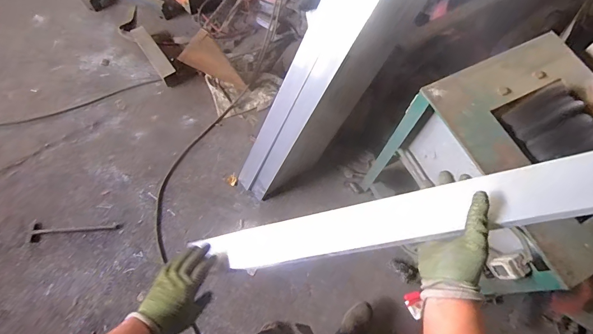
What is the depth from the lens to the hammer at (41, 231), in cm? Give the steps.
Edge pixels: (28, 239), (123, 224)
Real size across the line of sight ≈ 43.4 cm
Apparent size = √((123 - 28)² + (239 - 224)²) = 96 px
Focal length ≈ 340 px
Distance from the camera = focal length · real size / apparent size = 340 · 43.4 / 96 = 153.7 cm
